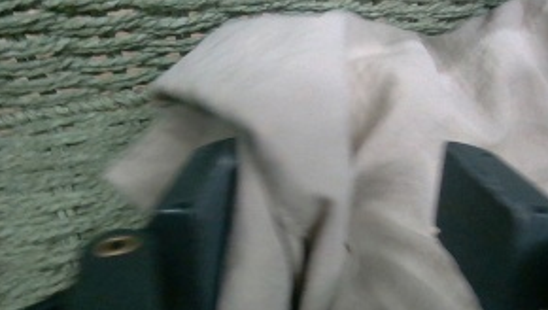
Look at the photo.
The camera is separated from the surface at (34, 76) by 149 millimeters.
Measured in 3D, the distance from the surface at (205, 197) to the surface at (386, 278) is 47 millimeters.
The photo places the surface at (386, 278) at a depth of 93 millimeters.
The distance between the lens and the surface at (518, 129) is 157 millimeters.
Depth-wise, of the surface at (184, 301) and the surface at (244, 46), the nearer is the surface at (184, 301).
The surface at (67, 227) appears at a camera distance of 141 millimeters.
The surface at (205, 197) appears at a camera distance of 77 millimeters.
